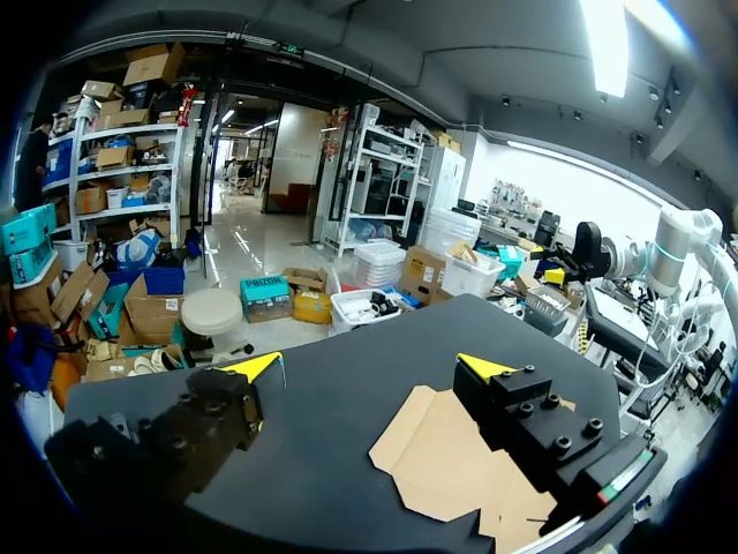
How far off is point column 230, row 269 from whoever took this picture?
Around 2.24 m

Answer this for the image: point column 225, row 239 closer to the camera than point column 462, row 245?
No

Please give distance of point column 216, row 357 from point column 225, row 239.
Around 2.47 m

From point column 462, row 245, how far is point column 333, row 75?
Around 3.21 m

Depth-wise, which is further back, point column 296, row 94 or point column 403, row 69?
Point column 296, row 94

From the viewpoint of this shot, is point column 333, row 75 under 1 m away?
No

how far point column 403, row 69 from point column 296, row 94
Around 1.93 m

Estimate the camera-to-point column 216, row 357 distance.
Around 1.07 m

